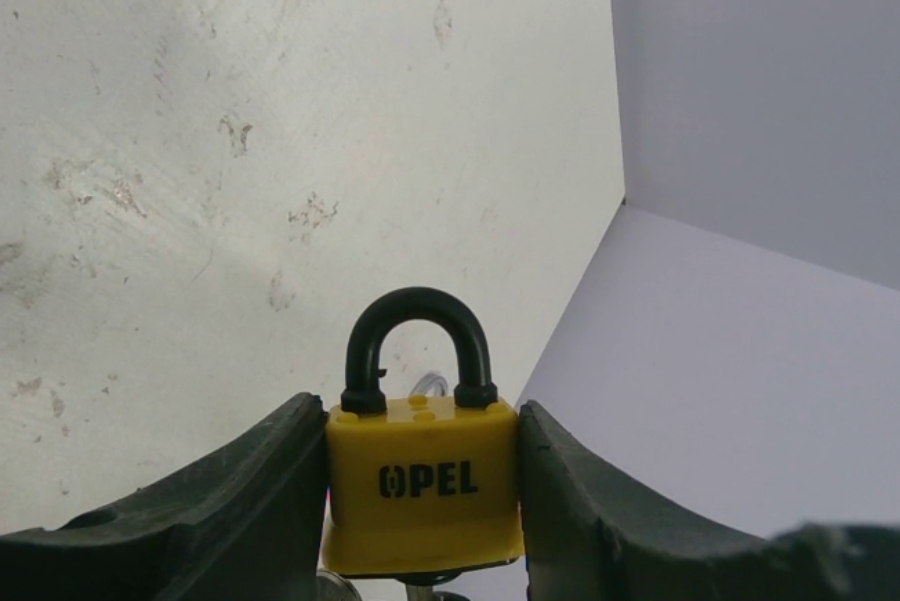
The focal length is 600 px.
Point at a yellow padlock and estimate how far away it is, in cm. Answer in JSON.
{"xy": [425, 517], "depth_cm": 13.1}
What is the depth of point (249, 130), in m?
0.273
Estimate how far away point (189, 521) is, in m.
0.069
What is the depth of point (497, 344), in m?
0.649
